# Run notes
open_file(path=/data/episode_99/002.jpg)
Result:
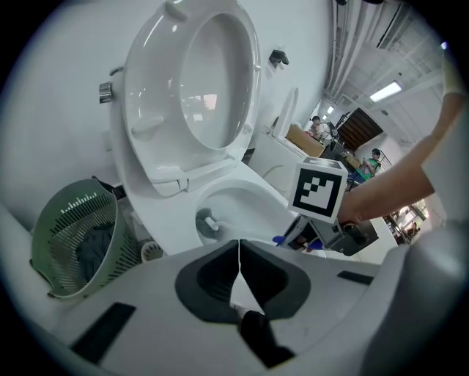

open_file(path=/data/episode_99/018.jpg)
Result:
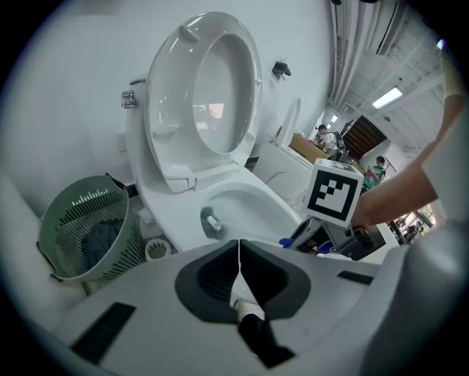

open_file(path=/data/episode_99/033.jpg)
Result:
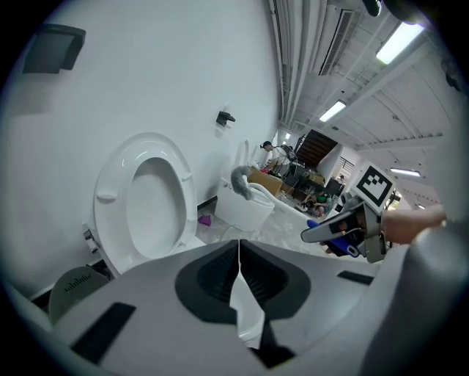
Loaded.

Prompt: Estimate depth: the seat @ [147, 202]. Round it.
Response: Maybe 29 cm.

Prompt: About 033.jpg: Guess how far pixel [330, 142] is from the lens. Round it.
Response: Approximately 378 cm.

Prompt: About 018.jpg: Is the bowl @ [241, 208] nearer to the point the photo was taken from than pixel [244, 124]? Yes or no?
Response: no

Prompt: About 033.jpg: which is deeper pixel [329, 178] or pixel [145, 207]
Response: Pixel [329, 178] is further.

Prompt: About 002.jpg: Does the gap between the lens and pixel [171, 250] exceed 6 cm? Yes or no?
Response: yes

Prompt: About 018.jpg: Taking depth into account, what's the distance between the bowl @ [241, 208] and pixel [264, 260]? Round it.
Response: That's roughly 40 cm.

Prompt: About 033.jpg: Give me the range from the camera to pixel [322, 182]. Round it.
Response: That's 359 cm.

